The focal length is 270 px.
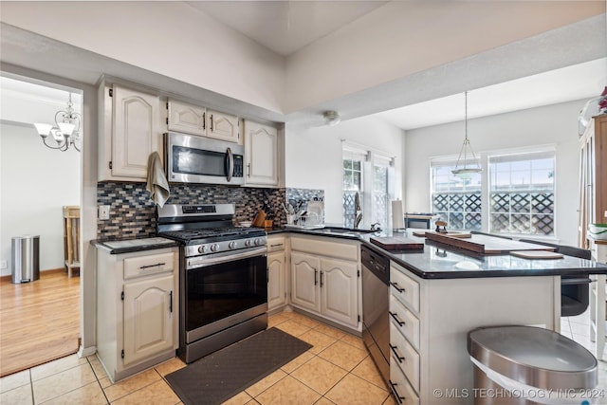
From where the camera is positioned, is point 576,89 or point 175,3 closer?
point 175,3

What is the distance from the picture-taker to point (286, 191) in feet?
10.7

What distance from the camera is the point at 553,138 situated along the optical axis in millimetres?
4141

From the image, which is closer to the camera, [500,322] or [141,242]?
[500,322]

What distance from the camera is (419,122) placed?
523cm

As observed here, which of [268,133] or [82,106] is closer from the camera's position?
[82,106]

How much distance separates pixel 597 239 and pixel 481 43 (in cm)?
179

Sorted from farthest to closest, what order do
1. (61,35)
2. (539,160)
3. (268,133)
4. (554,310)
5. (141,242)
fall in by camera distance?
(539,160), (268,133), (141,242), (61,35), (554,310)

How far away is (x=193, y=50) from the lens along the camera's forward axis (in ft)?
7.11

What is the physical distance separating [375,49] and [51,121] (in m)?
4.80

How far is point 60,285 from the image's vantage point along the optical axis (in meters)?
3.75

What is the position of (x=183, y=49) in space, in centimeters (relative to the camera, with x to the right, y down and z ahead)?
(-94, -120, 211)

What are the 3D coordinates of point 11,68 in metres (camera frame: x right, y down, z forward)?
(-1.98, -0.91, 1.83)

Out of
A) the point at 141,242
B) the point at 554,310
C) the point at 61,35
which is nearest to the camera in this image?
the point at 554,310

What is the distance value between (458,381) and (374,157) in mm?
3962

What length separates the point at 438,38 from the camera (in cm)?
185

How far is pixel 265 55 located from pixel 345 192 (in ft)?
7.44

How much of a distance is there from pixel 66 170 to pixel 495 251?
592cm

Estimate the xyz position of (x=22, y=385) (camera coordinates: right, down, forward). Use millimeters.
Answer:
(-1835, 1194, 1755)

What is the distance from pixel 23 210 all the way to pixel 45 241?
0.57 m

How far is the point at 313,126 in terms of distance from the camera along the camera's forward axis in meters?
3.53

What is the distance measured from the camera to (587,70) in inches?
120

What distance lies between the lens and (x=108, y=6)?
174 centimetres
